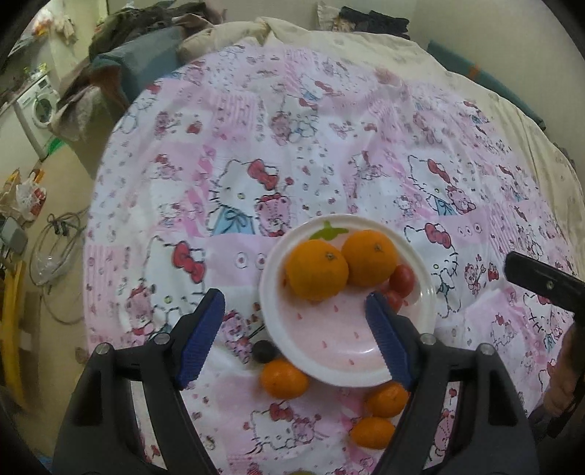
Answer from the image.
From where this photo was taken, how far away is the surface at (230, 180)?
approx. 29.3 centimetres

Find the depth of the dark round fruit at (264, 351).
approx. 18.8 centimetres

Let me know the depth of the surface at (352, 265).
approx. 22.6 centimetres

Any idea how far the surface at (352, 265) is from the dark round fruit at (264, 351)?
approx. 12.3 centimetres

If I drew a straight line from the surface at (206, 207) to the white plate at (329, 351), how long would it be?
approx. 21.4 centimetres

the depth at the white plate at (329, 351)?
approx. 20.2 centimetres

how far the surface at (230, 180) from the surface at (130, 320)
approx. 21.7 centimetres

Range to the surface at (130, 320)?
approx. 18.2 centimetres

